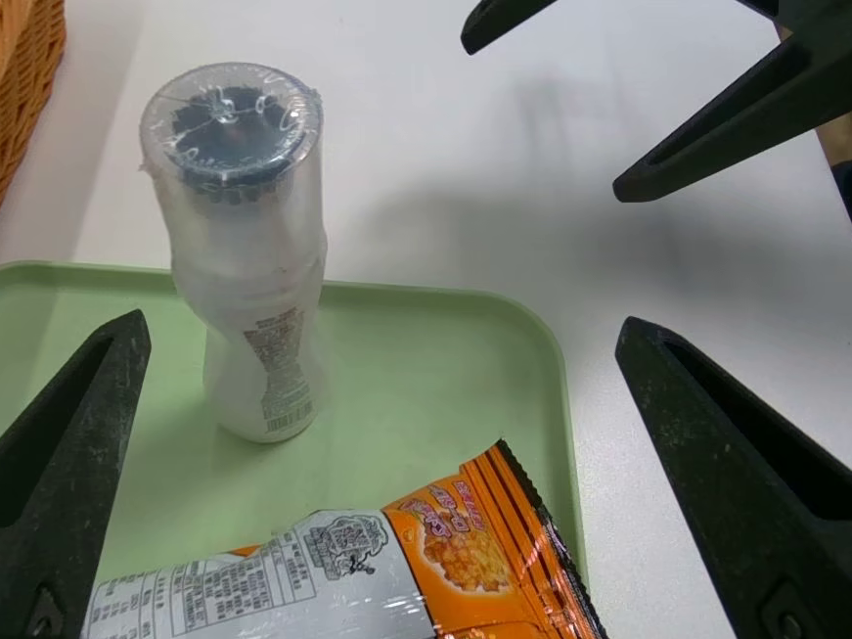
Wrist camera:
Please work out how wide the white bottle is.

Best guess: 40 mm.

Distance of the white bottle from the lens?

Close to 159 mm.

